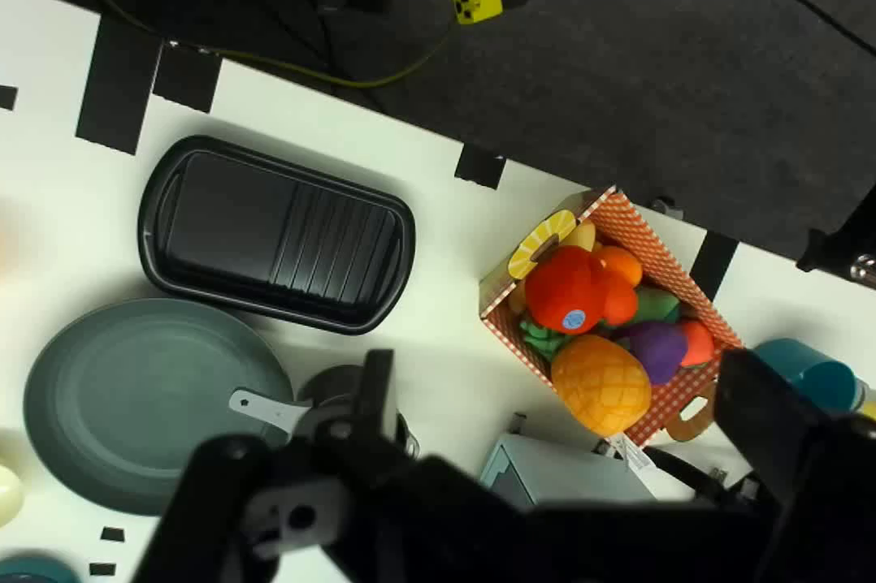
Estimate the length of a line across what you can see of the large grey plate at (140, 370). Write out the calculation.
Actual size ≈ 24.2 cm
Opposite edges: (42, 459), (259, 337)
Size in pixels = √((259 - 42)² + (459 - 337)²) = 249 px
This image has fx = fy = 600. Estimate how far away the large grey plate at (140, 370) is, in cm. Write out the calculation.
Distance = focal length × actual size / size in pixels = 600 × 24.2 / 249 = 58.3 cm
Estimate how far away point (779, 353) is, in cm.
77.3
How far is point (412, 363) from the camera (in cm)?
68.5
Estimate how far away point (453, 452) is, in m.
0.740
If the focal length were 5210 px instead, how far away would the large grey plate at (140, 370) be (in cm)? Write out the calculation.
Distance = focal length × actual size / size in pixels = 5210 × 24.2 / 249 = 506.4 cm
